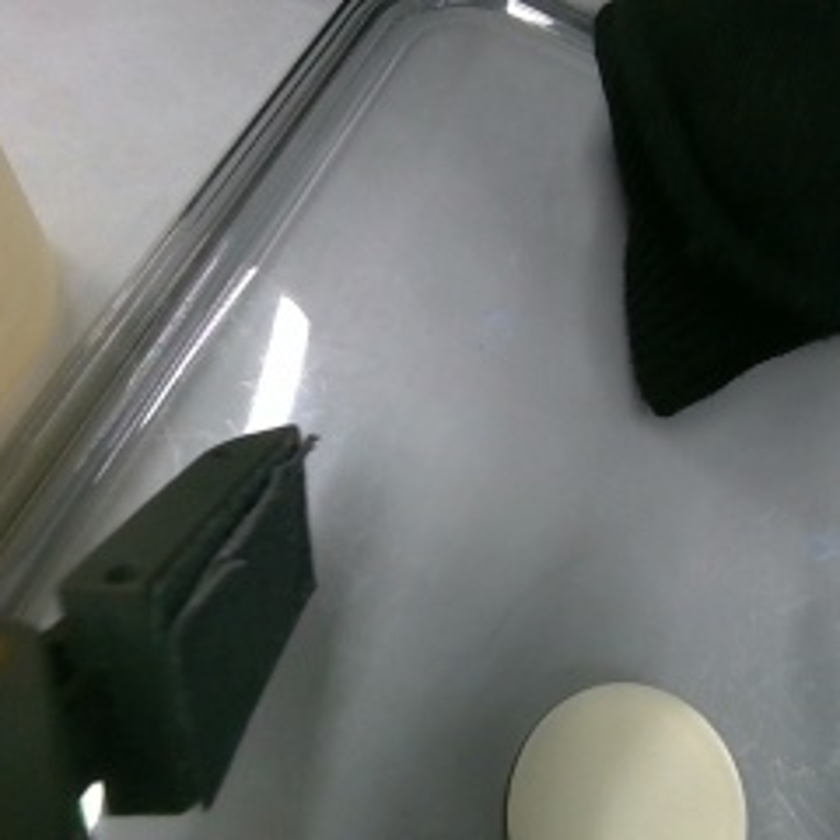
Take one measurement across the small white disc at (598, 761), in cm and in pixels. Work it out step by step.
Actual size ≈ 3.3 cm
Endpoints: (516, 761), (733, 761)
Size in pixels = 733 - 516 = 217 px
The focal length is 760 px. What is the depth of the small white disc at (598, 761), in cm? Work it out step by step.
Distance from the camera = focal length × actual size / size in pixels = 760 × 3.3 / 217 = 11.6 cm
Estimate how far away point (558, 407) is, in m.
0.134
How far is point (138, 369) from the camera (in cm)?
12.1
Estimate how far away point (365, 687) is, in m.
0.110
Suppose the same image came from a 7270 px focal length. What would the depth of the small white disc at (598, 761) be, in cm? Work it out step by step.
Distance from the camera = focal length × actual size / size in pixels = 7270 × 3.3 / 217 = 110.6 cm
